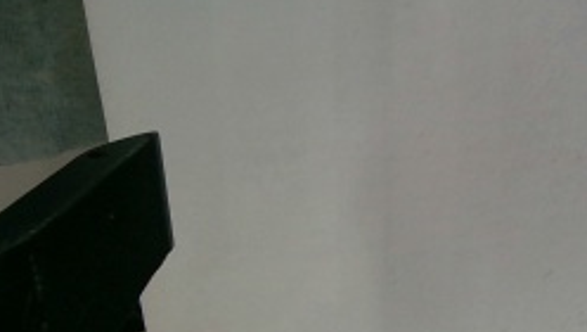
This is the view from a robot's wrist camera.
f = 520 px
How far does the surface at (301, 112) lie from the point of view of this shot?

roughly 0.232 m

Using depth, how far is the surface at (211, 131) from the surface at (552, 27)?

roughly 0.158 m

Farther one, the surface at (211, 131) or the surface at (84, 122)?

the surface at (84, 122)

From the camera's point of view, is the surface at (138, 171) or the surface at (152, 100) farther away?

the surface at (152, 100)

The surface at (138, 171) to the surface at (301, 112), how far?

roughly 0.147 m

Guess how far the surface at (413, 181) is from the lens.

roughly 0.234 m

